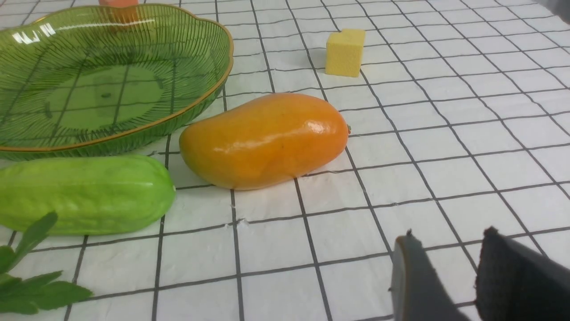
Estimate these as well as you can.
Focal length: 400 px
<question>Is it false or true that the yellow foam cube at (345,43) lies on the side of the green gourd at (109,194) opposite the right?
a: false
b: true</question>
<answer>a</answer>
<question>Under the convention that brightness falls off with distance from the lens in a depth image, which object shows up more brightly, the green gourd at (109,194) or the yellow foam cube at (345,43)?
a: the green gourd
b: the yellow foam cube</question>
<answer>a</answer>
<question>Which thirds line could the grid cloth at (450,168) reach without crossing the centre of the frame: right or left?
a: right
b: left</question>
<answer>a</answer>
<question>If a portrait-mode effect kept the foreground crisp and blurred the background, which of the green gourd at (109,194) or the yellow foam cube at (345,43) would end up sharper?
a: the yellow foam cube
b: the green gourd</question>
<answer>b</answer>
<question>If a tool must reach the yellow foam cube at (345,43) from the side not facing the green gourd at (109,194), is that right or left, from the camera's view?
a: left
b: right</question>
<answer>b</answer>
